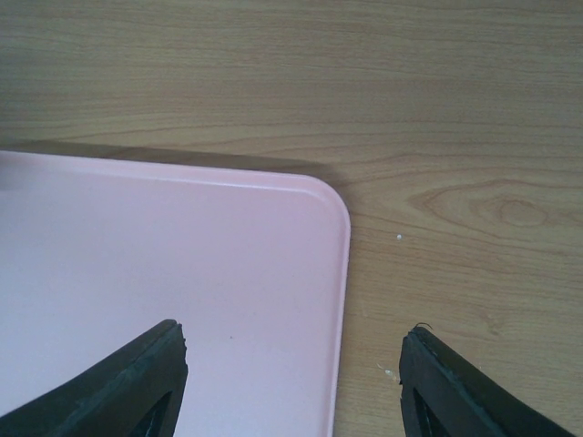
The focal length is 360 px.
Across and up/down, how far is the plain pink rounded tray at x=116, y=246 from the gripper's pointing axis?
Shift 0.126m to the left and 0.053m down.
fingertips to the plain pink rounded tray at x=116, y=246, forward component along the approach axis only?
Something like 0.140m.
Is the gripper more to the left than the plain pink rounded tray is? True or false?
false
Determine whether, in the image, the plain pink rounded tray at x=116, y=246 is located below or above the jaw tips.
The plain pink rounded tray at x=116, y=246 appears above the jaw tips in the image.
